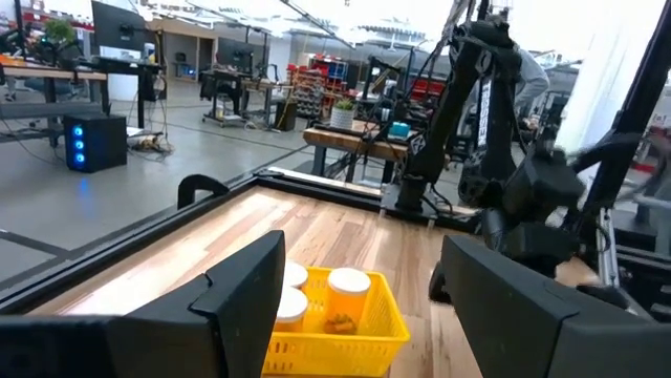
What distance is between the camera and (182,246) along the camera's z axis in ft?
1.717

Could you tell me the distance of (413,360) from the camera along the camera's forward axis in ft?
1.209

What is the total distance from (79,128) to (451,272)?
3691 mm

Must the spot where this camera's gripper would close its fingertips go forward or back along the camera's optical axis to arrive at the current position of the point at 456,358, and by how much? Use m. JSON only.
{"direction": "forward", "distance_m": 0.270}

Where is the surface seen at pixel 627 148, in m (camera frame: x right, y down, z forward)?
(0.536, -0.080, 0.621)

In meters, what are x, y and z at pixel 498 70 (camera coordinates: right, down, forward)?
(0.230, -0.173, 0.482)

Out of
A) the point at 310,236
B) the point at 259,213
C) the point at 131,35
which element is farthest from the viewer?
the point at 131,35

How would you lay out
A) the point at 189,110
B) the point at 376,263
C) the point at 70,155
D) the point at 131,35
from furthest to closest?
1. the point at 189,110
2. the point at 131,35
3. the point at 70,155
4. the point at 376,263

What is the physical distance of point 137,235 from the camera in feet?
1.640

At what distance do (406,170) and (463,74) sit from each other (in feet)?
0.814

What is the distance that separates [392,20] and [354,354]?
4.523 metres

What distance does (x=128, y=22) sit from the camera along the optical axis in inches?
128.46

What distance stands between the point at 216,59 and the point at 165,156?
185.7cm

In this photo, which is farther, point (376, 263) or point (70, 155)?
point (70, 155)

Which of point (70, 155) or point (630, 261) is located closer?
point (630, 261)

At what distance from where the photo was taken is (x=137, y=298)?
1.296 feet

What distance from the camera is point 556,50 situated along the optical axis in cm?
385.1

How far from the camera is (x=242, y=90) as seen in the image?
4.981 m

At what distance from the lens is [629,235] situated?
1.491 metres

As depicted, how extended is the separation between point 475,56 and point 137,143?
13.742 feet

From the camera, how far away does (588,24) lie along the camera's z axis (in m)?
3.619

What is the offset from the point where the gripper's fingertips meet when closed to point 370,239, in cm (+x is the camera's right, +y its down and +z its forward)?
(5.2, 7.1, 53.4)

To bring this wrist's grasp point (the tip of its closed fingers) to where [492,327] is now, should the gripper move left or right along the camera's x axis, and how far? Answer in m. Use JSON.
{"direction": "right", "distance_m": 0.026}

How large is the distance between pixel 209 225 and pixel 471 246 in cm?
57.7

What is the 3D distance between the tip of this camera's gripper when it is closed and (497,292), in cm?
4.2

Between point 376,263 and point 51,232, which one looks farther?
point 51,232

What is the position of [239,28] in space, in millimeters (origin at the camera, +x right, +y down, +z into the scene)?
(-1405, -2328, 4822)
